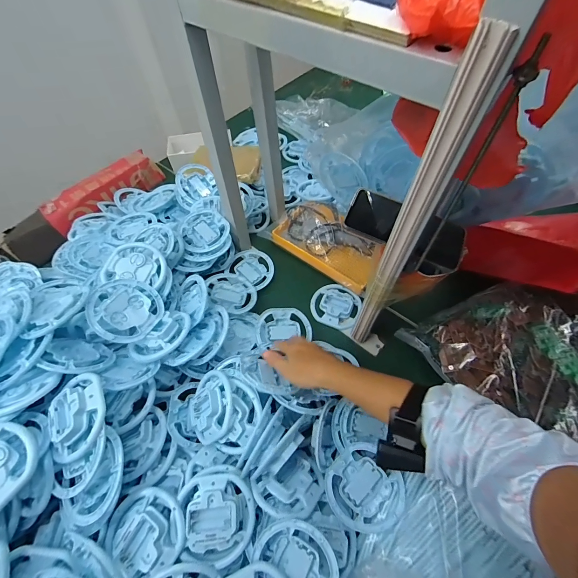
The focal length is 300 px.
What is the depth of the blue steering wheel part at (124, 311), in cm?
47.1
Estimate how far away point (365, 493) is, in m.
0.40
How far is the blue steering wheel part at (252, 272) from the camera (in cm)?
66.1
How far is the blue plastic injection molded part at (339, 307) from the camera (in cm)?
62.0
